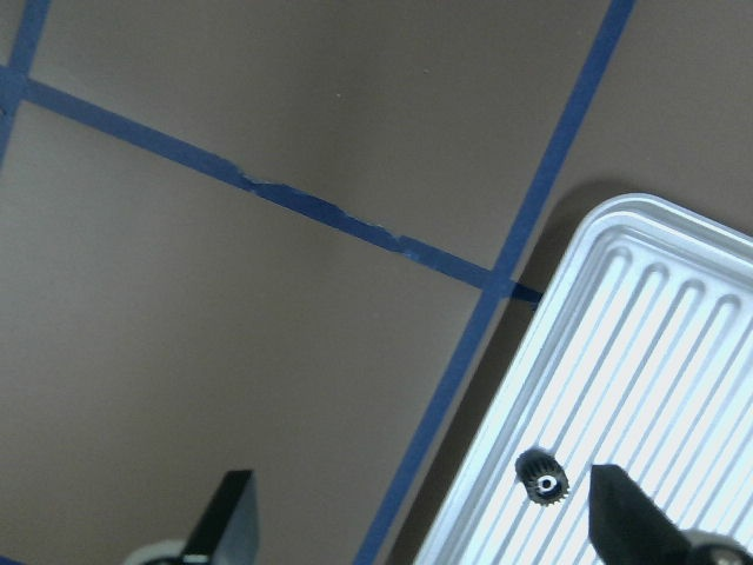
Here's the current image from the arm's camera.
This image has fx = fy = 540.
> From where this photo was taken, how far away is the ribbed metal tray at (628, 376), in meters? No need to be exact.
Close to 0.27 m.
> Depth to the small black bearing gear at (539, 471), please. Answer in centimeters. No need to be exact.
The depth is 26 cm.
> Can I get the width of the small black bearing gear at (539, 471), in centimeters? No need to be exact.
I'd put it at 2 cm.
